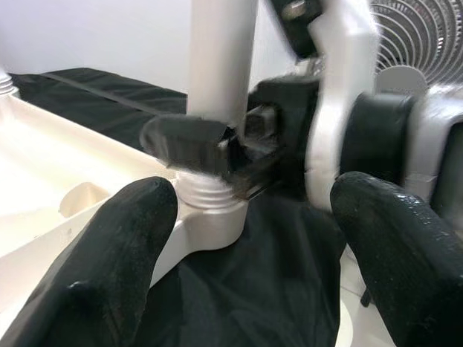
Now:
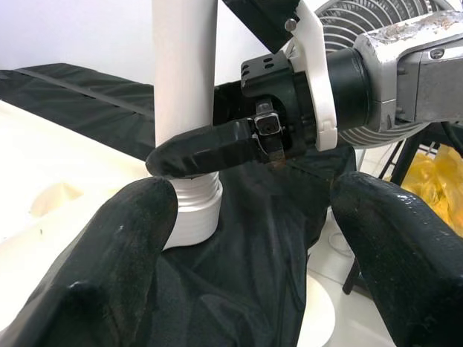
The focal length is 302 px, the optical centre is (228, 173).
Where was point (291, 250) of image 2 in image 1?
[324, 264]
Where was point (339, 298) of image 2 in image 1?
[357, 310]
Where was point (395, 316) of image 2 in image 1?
on the gripper
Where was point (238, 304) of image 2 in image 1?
[271, 321]
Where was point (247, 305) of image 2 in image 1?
[281, 323]
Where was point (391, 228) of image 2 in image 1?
on the gripper
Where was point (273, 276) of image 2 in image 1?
[306, 292]
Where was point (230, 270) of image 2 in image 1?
[260, 284]
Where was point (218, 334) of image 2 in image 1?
out of view
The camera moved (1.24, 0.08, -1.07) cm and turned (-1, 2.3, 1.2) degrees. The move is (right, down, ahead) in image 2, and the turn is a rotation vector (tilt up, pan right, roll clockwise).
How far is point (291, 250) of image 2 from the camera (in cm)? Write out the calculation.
Same point in image 1: (324, 264)
Lens distortion: small
Corrected for the turn = (324, 264) rotated by (1, -2.3, -1.2) degrees = (312, 255)
Disparity in x = 312 - 291 = 21 px
Pixels from centre = 312 - 228 = 84 px
Depth = (focal length × move right - pixels from centre × move ahead) / disparity = (302 × 1.24 - 84 × (-1.07)) / 21 = (374.48 - (-89.88)) / 21 = 464.36 / 21 = 22.1 cm
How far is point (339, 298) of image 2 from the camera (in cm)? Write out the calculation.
Same point in image 1: (357, 310)
Lens distortion: small
Corrected for the turn = (357, 310) rotated by (1, -2.3, -1.2) degrees = (345, 299)
Disparity in x = 345 - 339 = 6 px, too small to triangulate
Depth by eye ≈ 85.2 cm
